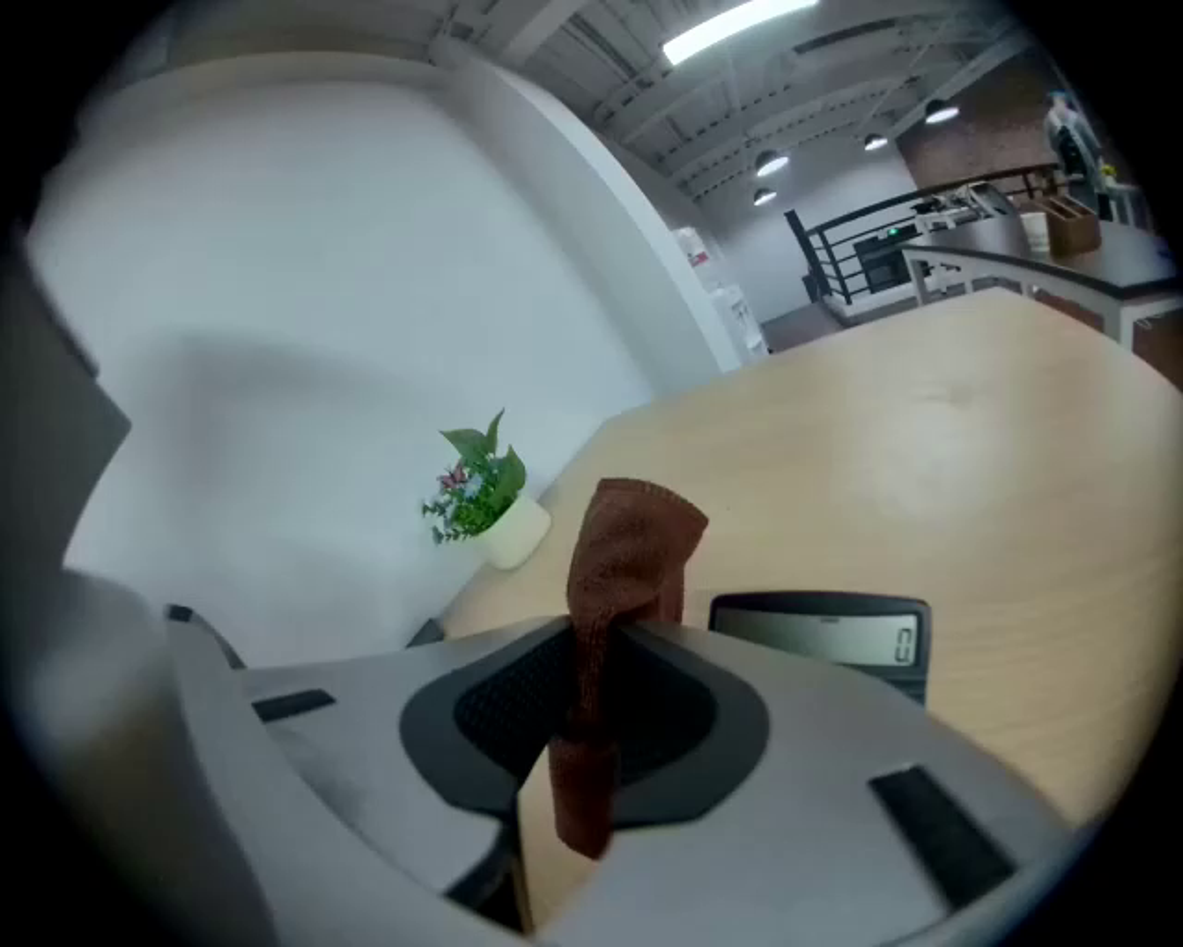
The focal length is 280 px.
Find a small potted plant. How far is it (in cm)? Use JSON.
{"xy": [477, 504], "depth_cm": 38.7}
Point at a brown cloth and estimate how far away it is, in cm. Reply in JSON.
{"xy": [638, 533], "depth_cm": 9.8}
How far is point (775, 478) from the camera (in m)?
0.262
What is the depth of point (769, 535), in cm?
21.6
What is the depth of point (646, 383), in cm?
109.4
